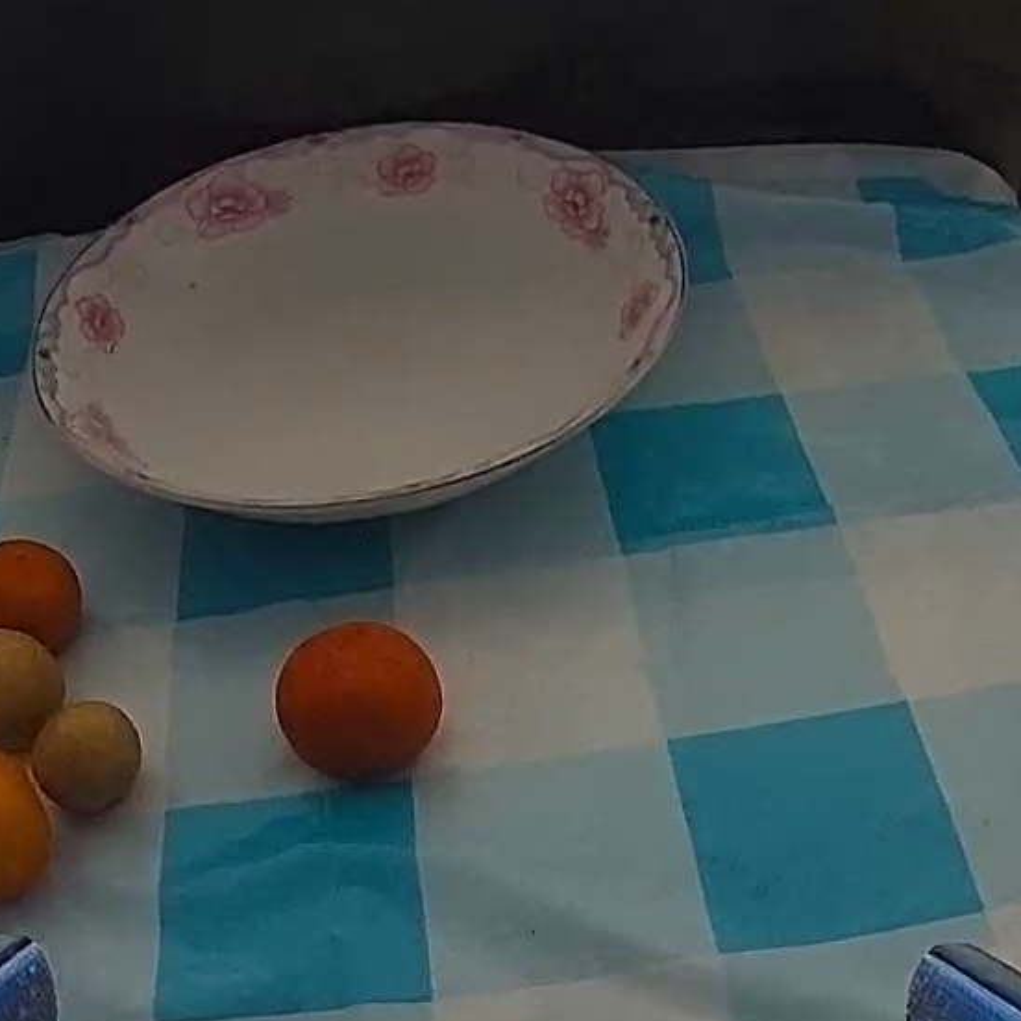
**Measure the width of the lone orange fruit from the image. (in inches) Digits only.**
1.5

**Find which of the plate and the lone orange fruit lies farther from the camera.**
plate

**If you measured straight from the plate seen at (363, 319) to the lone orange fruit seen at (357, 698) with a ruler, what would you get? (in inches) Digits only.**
6.3

